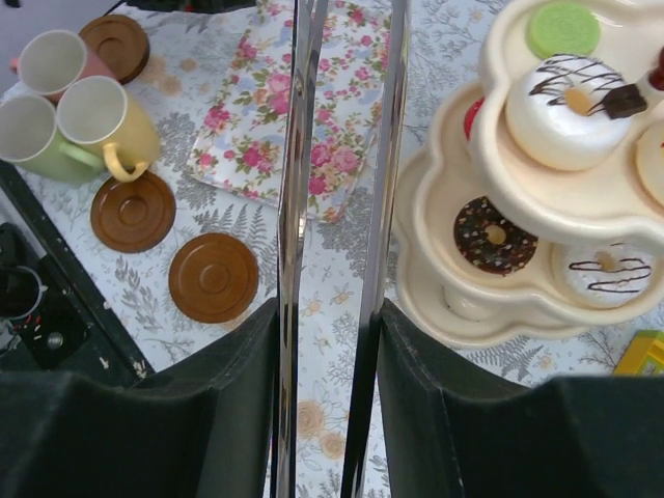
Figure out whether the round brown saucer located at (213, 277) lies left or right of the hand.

Left

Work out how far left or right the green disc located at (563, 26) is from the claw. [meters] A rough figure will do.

0.15 m right

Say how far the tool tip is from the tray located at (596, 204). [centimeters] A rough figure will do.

~17 cm

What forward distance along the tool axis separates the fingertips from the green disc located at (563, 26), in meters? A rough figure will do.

~0.20 m

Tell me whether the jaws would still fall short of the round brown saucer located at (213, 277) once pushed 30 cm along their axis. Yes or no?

No

